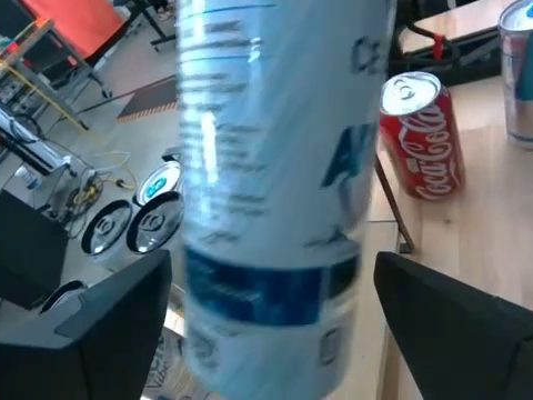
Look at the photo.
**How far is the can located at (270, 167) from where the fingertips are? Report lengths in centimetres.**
3.6

